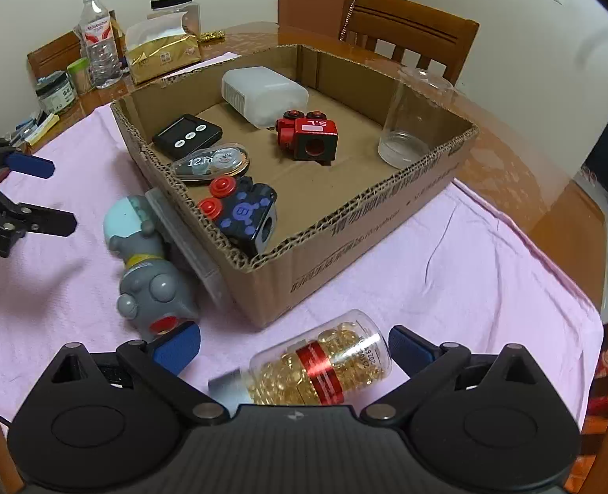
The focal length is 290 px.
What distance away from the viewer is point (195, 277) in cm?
18.1

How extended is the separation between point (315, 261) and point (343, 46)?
56.3 cm

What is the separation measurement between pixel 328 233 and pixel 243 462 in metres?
0.114

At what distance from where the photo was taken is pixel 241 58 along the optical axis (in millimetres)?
282

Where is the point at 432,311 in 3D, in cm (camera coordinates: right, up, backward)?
(9.2, -4.5, -19.2)

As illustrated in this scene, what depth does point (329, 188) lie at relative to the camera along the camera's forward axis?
0.233 meters

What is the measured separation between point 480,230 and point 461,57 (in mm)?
593

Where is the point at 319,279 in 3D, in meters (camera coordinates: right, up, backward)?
(0.009, -0.020, -0.182)

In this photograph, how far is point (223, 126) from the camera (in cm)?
28.0

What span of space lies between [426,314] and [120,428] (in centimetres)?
19.4

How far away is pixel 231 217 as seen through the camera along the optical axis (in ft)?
0.591

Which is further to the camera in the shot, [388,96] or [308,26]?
[308,26]

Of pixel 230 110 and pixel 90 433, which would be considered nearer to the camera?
pixel 90 433

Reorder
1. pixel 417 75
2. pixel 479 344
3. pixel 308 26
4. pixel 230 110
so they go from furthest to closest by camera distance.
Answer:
pixel 308 26
pixel 230 110
pixel 417 75
pixel 479 344

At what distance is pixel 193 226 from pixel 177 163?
4.82 inches

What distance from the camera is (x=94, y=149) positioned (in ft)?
0.959

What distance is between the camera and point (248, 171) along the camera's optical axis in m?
0.242

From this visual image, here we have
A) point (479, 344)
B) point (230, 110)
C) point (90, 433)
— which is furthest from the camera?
point (230, 110)

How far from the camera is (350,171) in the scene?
25.1 cm

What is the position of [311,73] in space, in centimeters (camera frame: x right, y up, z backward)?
(1.1, 22.5, -33.1)

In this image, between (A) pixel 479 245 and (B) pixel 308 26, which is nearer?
(A) pixel 479 245

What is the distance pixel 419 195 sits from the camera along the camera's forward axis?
0.214 metres

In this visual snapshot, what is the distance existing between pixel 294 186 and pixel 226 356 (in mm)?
139
